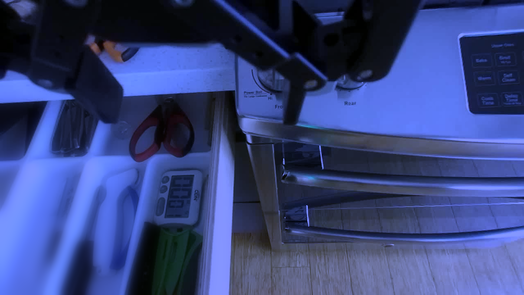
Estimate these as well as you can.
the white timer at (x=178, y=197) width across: 2.4 in
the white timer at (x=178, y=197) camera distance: 16.4 in
